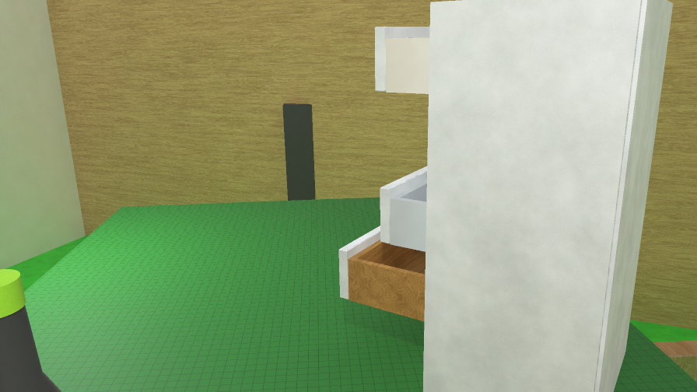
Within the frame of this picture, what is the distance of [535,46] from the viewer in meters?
0.466

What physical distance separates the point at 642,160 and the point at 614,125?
16.0 centimetres

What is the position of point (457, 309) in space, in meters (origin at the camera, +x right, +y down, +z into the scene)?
(0.115, 0.119, 0.573)

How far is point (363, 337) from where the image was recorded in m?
0.803

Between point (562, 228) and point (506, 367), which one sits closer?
point (562, 228)

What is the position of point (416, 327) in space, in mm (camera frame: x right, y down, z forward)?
(103, 199, 825)

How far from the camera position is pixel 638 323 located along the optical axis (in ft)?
7.937

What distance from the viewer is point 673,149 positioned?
220.6 centimetres

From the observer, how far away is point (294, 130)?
279.9 cm

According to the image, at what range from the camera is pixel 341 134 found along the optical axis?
9.019 feet

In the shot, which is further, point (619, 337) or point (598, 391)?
point (619, 337)

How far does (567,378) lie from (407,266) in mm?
295

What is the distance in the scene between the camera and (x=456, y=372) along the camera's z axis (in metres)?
0.594

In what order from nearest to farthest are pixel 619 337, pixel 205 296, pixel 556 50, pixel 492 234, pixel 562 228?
1. pixel 556 50
2. pixel 562 228
3. pixel 492 234
4. pixel 619 337
5. pixel 205 296

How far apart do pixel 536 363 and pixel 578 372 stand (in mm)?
39

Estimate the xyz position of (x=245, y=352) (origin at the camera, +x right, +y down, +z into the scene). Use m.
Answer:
(-0.145, 0.221, 0.770)

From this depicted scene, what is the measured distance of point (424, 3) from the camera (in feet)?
7.956

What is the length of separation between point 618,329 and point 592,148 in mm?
260

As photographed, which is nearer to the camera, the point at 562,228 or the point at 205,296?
the point at 562,228

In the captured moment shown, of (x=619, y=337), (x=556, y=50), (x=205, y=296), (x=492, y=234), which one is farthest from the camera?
(x=205, y=296)

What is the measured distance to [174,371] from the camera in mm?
730

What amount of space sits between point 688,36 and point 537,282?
2.046m

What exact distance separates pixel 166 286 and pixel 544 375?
68.5cm
